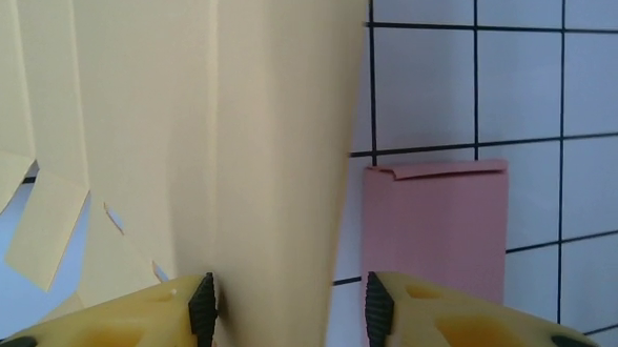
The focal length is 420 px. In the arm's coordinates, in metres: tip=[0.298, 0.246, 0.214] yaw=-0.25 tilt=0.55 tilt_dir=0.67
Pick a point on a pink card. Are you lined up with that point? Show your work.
Pink card: at (434, 223)
Going straight down, the gripper lands at: (186, 185)
Error right in the image ≈ 0.170 m
Error up in the image ≈ -0.033 m
Image right, in the arm's axes = (cos(yaw), sin(yaw)) = (cos(-0.25), sin(-0.25)) = (0.969, -0.247)
Image up, in the arm's axes = (-sin(yaw), cos(yaw)) = (0.247, 0.969)
Move = error right × image right + error up × image up = 0.170 × (0.969, -0.247) + (-0.033) × (0.247, 0.969) = (0.157, -0.074) m
New position = tip + move = (0.298, 0.246) + (0.157, -0.074) = (0.455, 0.172) m
Distance to move = √(0.157² + (-0.074)²) = 0.174 m
Lined up (within 0.02 m)? 0.174 ≥ 0.02, so no
